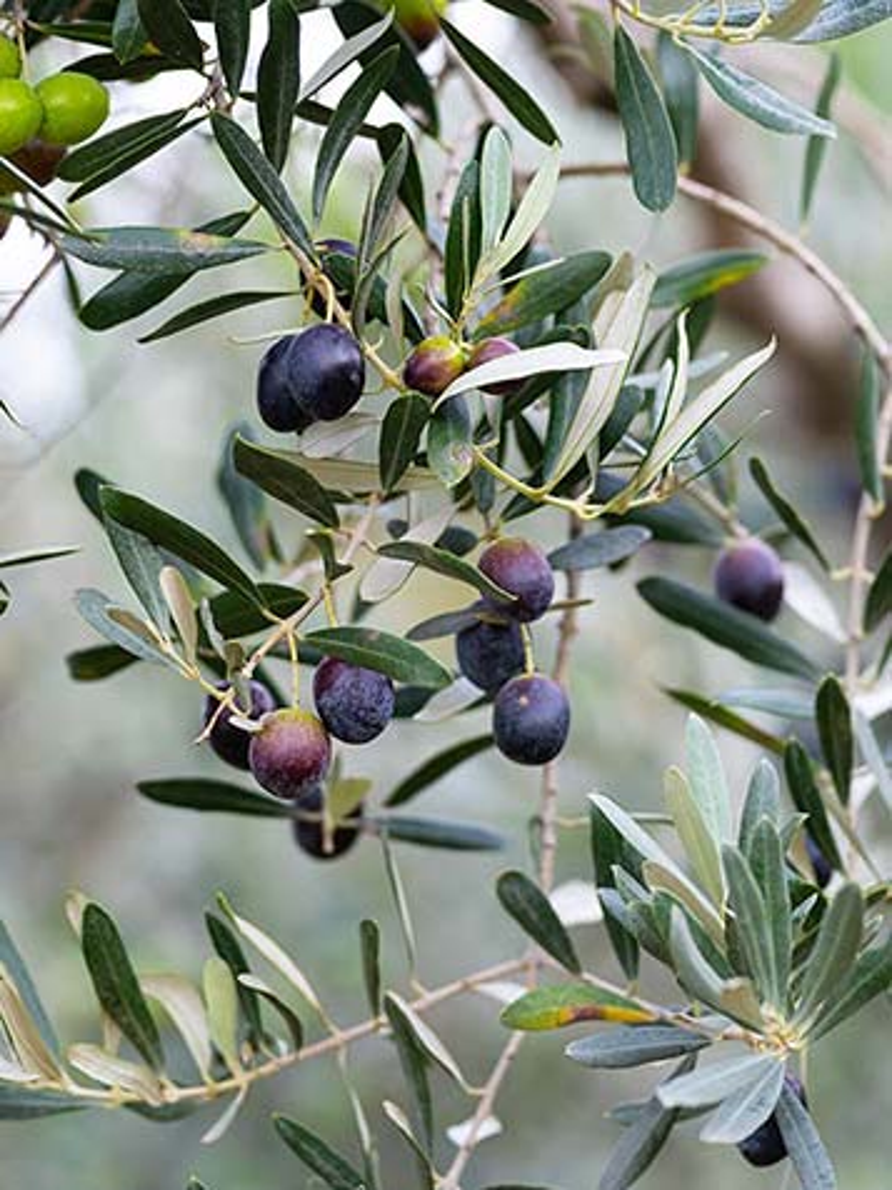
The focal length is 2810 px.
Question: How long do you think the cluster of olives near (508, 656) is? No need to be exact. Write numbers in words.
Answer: Five centimetres

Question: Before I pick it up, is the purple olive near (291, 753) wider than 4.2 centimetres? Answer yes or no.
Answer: No

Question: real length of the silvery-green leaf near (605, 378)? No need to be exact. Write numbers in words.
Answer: Five centimetres

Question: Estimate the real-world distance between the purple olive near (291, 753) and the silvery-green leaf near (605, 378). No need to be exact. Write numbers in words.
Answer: Eleven centimetres

